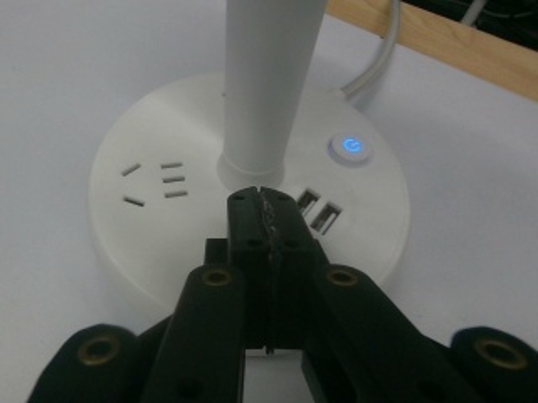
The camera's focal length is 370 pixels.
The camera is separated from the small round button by 13.8 cm.
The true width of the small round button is 1.5 cm.
